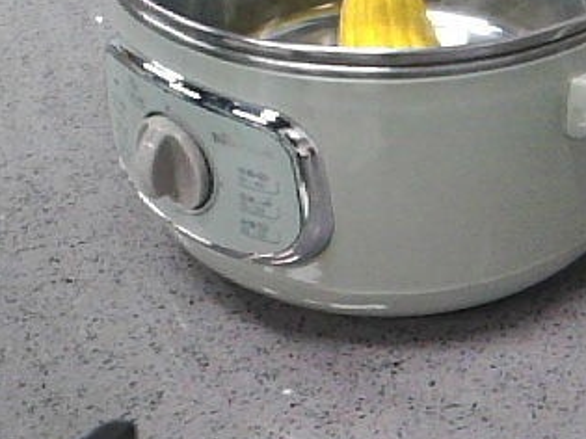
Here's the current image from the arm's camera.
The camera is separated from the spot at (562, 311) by 401 mm.
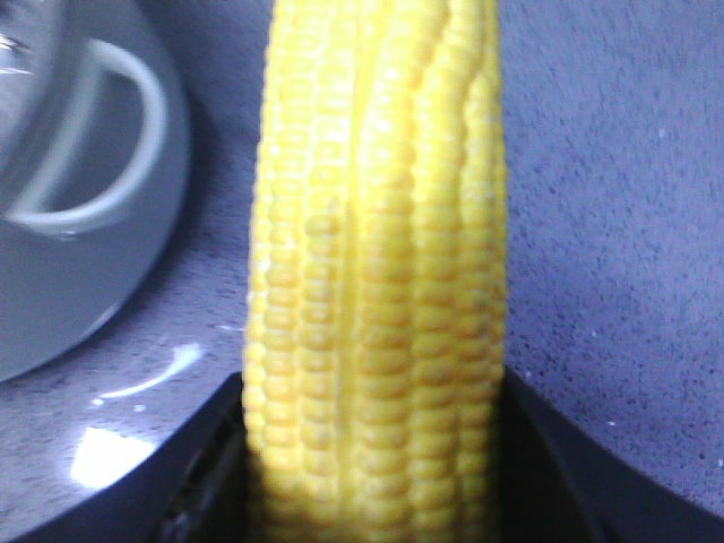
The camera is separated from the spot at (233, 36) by 351 mm.
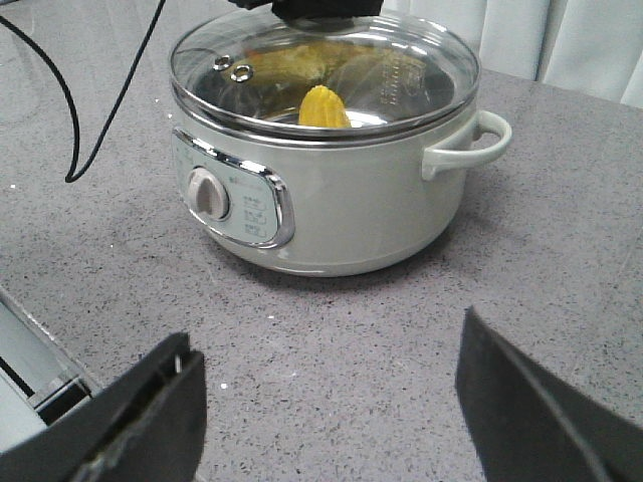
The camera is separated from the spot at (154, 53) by 798 mm.
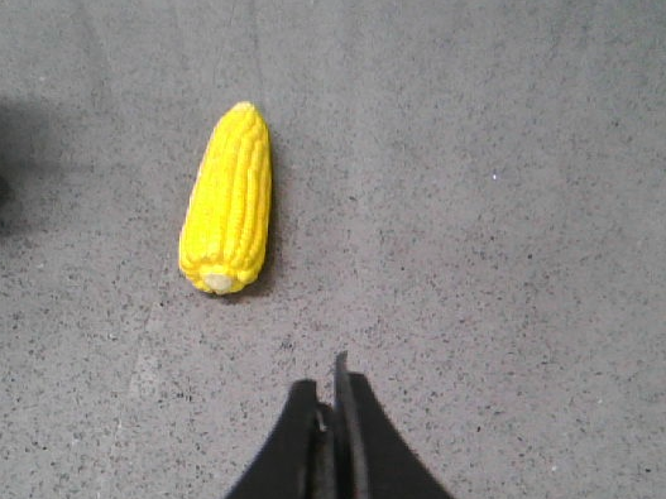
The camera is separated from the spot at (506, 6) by 654 mm.
